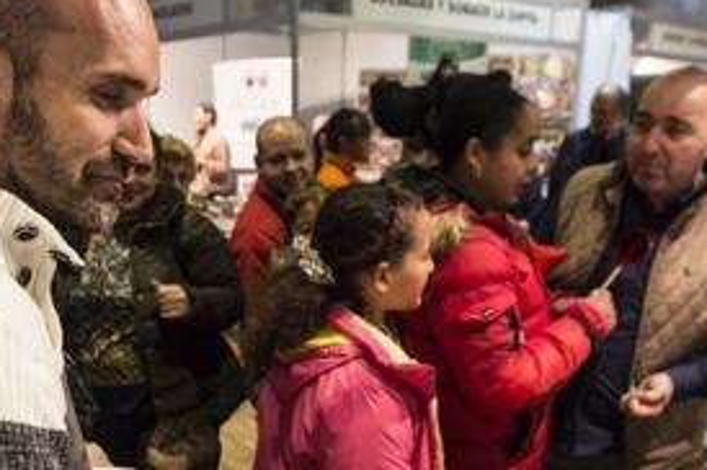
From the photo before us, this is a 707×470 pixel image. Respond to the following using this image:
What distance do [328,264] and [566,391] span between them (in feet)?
3.41

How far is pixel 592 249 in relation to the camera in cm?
236

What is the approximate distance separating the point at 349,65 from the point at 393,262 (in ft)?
11.7

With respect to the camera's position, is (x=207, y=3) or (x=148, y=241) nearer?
(x=148, y=241)

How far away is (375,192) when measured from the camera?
5.41 ft

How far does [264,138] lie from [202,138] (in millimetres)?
2726

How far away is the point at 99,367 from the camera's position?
8.33 ft

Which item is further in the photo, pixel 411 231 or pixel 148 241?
pixel 148 241

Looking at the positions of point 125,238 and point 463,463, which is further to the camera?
point 125,238

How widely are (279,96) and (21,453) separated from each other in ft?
15.7

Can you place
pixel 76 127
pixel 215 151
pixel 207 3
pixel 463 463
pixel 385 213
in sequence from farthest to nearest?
pixel 215 151, pixel 207 3, pixel 463 463, pixel 385 213, pixel 76 127

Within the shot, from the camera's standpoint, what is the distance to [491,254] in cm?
185

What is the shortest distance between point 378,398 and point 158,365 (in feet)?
4.42

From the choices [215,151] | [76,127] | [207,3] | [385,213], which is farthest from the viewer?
[215,151]

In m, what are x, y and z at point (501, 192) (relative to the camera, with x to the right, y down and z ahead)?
(0.39, -0.10, 2.05)

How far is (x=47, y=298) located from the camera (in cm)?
85

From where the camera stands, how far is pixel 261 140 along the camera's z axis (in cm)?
319

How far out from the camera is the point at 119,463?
271cm

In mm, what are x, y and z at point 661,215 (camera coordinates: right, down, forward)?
(873, -41, 2216)

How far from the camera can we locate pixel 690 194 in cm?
218

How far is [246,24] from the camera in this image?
429 centimetres

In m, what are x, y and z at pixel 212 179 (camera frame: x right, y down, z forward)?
(-1.10, -0.41, 5.77)

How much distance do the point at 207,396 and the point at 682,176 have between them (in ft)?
5.65
